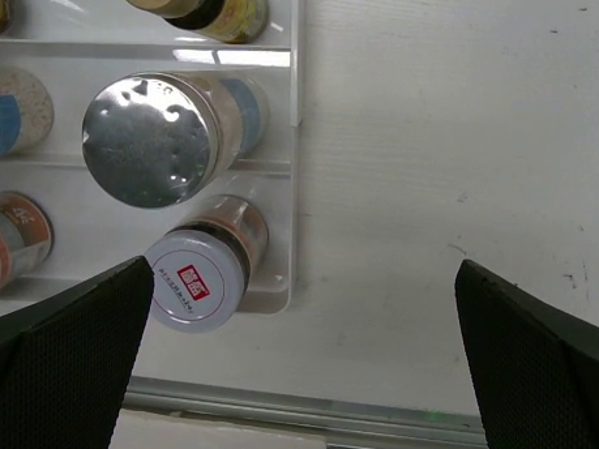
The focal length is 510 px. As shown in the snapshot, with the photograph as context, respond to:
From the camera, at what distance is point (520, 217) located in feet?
1.179

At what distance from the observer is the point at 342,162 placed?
0.364 m

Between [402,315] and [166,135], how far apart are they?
0.810 ft

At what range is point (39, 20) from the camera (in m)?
0.355

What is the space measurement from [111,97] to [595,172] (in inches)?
12.32

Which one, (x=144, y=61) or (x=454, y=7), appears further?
(x=144, y=61)

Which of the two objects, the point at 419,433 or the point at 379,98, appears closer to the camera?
the point at 379,98

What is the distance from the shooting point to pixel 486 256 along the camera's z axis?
14.60 inches

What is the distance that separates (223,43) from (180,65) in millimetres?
35

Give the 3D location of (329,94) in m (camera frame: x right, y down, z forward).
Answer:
(0.021, -0.090, 0.351)

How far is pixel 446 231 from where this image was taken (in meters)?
0.369

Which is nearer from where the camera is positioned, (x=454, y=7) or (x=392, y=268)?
(x=454, y=7)

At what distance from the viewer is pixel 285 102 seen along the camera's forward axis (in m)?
0.353

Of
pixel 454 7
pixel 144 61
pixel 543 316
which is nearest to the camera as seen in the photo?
pixel 543 316

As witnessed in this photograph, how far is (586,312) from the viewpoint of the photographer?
0.373 meters

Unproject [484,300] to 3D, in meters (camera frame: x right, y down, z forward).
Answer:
(0.044, 0.018, 0.120)

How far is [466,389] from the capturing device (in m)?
0.404

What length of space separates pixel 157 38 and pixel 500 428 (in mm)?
326

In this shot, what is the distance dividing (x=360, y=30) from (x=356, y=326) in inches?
8.61

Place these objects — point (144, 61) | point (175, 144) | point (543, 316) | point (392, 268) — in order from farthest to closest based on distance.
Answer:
point (392, 268)
point (144, 61)
point (175, 144)
point (543, 316)

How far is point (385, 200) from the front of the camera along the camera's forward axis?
0.368 meters

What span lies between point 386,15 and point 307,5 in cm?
5.3

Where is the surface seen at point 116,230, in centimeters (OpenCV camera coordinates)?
(-13.9, 0.4, 39.6)
